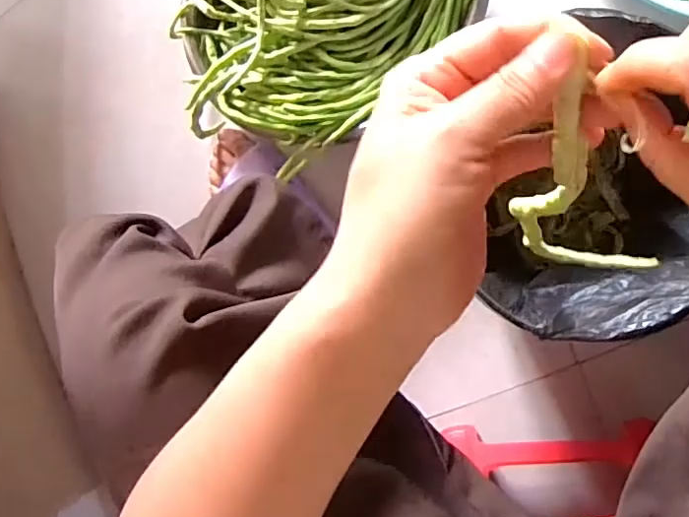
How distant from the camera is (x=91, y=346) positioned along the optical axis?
287 mm

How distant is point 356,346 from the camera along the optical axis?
0.20 metres

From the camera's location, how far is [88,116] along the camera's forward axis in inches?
32.33

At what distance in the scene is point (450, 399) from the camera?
0.73 meters

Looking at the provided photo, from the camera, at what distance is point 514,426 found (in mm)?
719

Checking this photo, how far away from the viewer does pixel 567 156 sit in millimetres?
221

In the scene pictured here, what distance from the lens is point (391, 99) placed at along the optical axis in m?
0.21

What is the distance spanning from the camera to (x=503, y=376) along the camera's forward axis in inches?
28.68

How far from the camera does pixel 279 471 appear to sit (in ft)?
0.72

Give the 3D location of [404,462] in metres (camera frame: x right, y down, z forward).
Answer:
(0.043, 0.172, 0.492)
